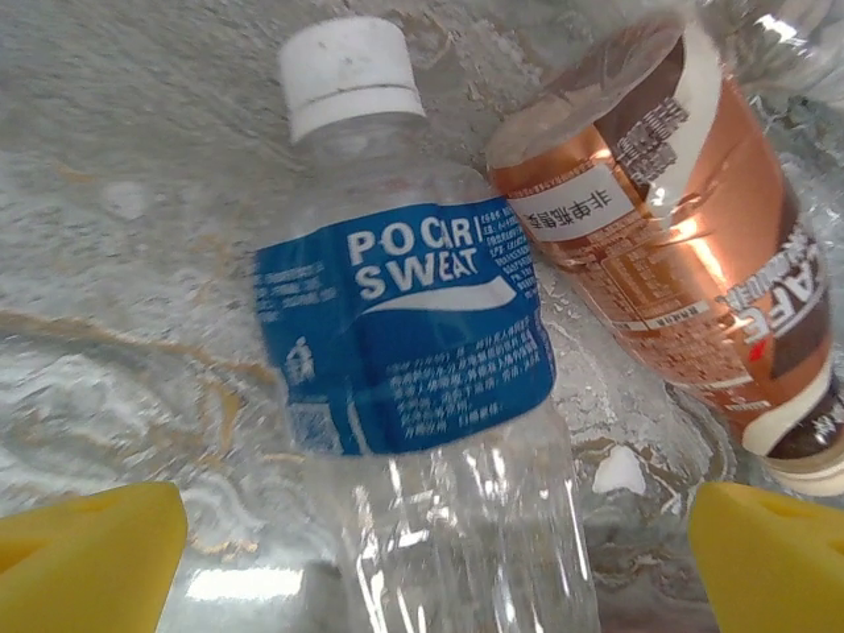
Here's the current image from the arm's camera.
Printed on a clear overhead transparency and flipped over, which side of the copper bottle at (686,251) would the blue-label bottle at (409,343) show up on, left or right?
=> right
With the camera looking straight north, which compass direction, east or west, leads from the copper bottle at (686,251) toward the blue-label bottle at (409,343)?
=> west
